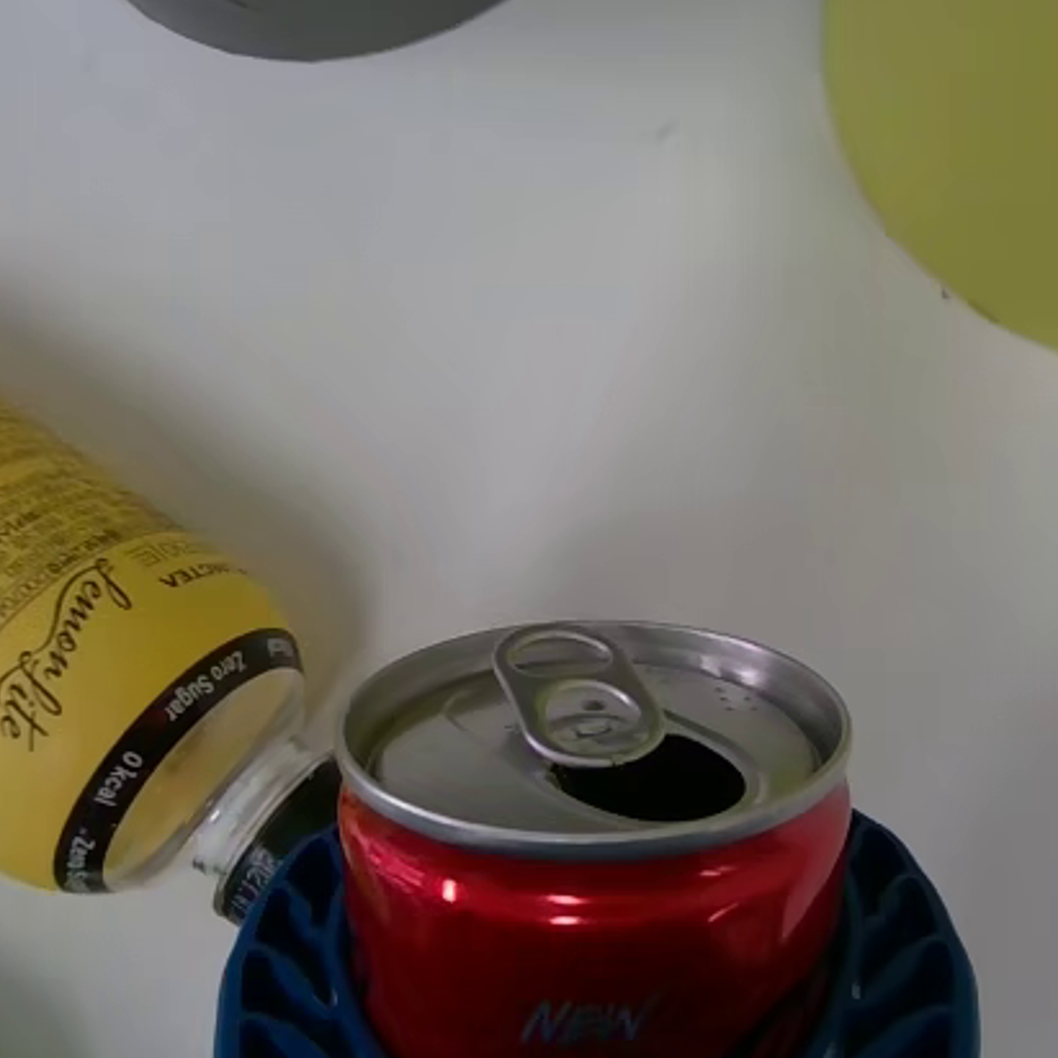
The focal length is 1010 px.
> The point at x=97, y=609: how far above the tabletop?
5.9cm
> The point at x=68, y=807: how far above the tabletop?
6.0cm
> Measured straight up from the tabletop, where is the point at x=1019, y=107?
7.5cm
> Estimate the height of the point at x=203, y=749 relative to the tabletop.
5.0cm
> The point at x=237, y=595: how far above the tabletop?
4.1cm
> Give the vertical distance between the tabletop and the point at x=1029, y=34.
9.1cm
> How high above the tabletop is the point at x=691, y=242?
0.0cm
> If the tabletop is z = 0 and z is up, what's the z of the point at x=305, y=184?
0.0cm
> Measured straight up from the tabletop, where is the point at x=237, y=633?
4.5cm
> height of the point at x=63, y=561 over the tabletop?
5.8cm
